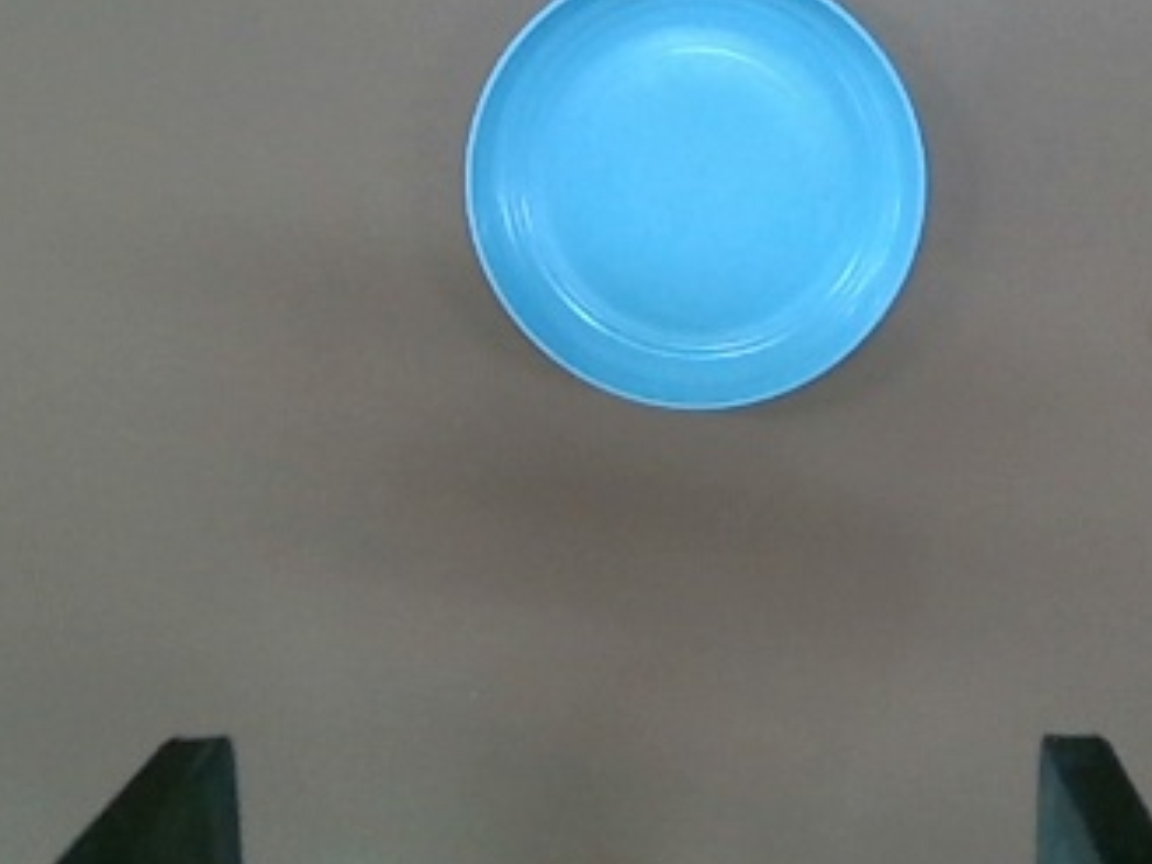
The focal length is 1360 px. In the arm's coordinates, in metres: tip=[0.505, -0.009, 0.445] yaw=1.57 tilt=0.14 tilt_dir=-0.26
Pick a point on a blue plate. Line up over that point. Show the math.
Blue plate: pixel (698, 166)
Going straight down, the gripper lands at: (741, 167)
Gap right in the picture ≈ -0.019 m
Gap up in the picture ≈ 0.001 m
Picture right, in the arm's axes = (cos(yaw), sin(yaw)) = (cos(1.57), sin(1.57)) = (0.001, 1.000)
Picture up, in the arm's axes = (-sin(yaw), cos(yaw)) = (-1.000, 0.001)
Move = gap right × picture right + gap up × picture up = -0.019 × (0.001, 1.000) + 0.001 × (-1.000, 0.001) = (-0.001, -0.019) m
Goal = tip + move = (0.505, -0.009) + (-0.001, -0.019) = (0.504, -0.028) m
Length of the move = √((-0.001)² + (-0.019)²) = 0.019 m
Already lined up (within 0.02 m)? 0.019 < 0.02, so yes
